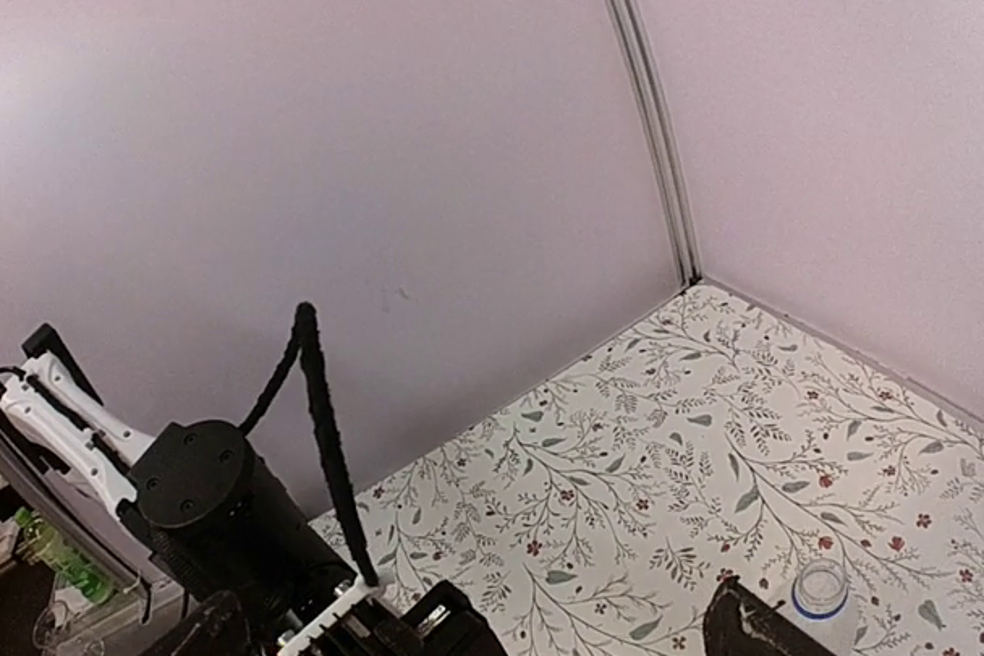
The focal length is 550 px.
The left-right offset of the small bottle at (819, 606) with respect to the end effector is 170 millimetres to the right.
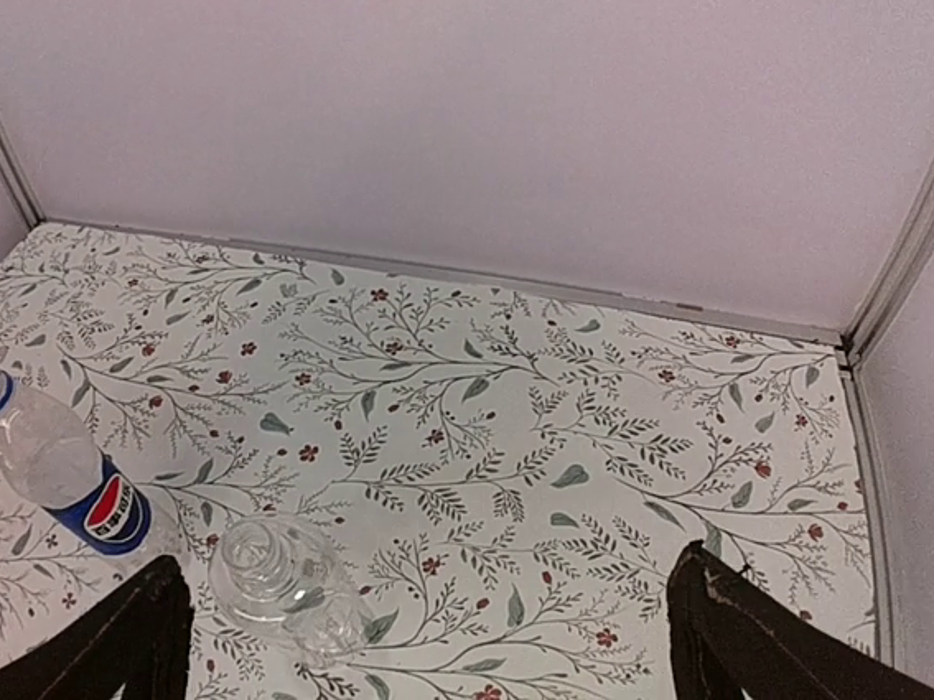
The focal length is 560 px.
The left-right offset of the bottle at (50, 460) with respect to the end effector is 204 millimetres to the left.
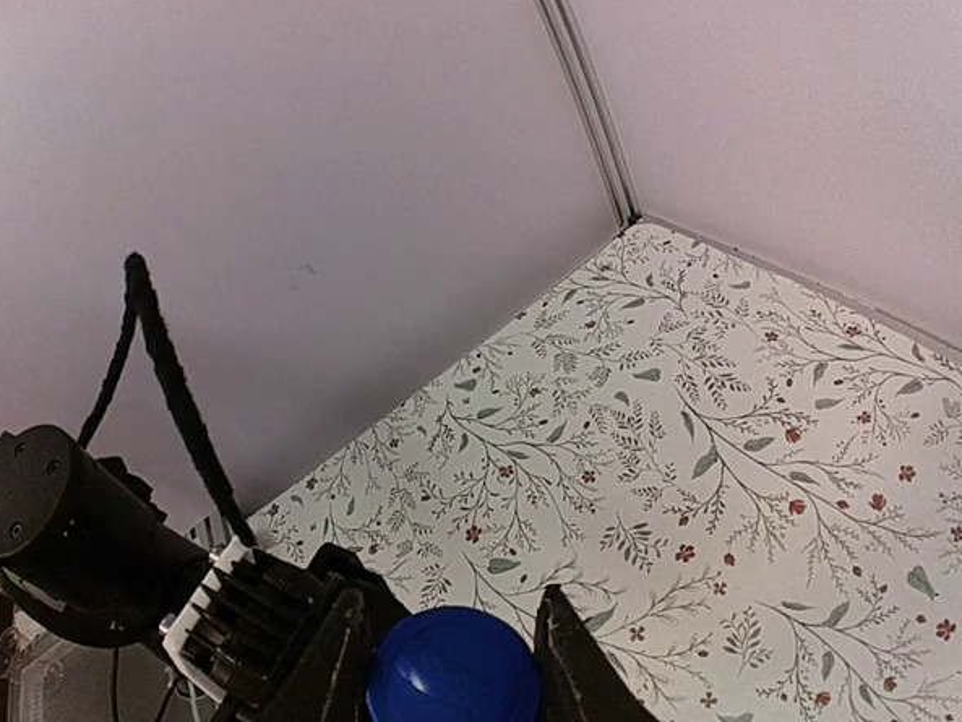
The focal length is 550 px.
The left-right offset of the bright blue cap at (448, 664) with respect to the end effector is 1 millimetre to the left.
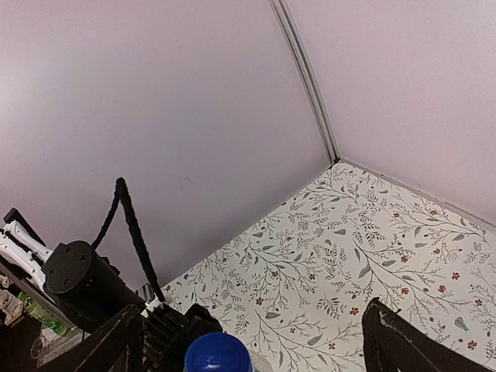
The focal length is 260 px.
The left-right offset of the bright blue cap at (215, 352) with respect to the end effector is 16 millimetres to the left.
